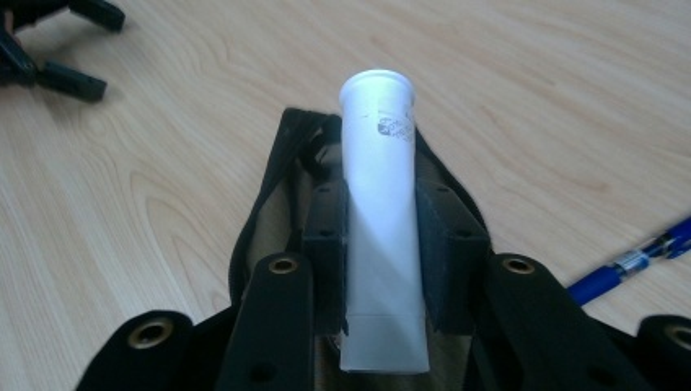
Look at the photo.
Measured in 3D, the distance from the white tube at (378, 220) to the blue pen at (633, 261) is 18 centimetres.
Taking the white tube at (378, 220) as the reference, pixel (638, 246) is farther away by 11 centimetres.
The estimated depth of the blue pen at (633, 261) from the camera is 19 centimetres.
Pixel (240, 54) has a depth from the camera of 31 centimetres.
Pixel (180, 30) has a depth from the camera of 34 centimetres.
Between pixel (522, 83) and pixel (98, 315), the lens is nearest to pixel (98, 315).
